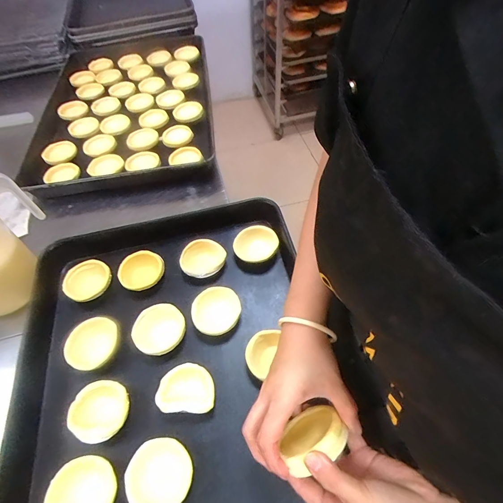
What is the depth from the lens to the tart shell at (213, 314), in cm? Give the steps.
Opposite edges: (191, 310), (241, 310)
True size across the view ~ 7.4 cm
Size in the image = 241 - 191 = 50 px
Focal length ~ 320 px
Depth = focal length * true size / size in the image = 320 * 7.4 / 50 = 47.4 cm
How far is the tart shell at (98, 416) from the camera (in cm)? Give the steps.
Opposite edges: (98, 380), (98, 443)
True size across the view ~ 7.9 cm
Size in the image = 443 - 380 = 63 px
Depth = focal length * true size / size in the image = 320 * 7.9 / 63 = 40.1 cm
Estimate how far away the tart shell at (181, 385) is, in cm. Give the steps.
Opposite edges: (155, 394), (215, 393)
True size across the view ~ 7.7 cm
Size in the image = sqrt((215 - 155)**2 + (394 - 393)**2) = 60 px
Depth = focal length * true size / size in the image = 320 * 7.7 / 60 = 41.1 cm
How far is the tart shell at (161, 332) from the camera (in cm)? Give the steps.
Opposite edges: (131, 330), (185, 330)
True size across the view ~ 7.7 cm
Size in the image = 185 - 131 = 54 px
Depth = focal length * true size / size in the image = 320 * 7.7 / 54 = 45.6 cm
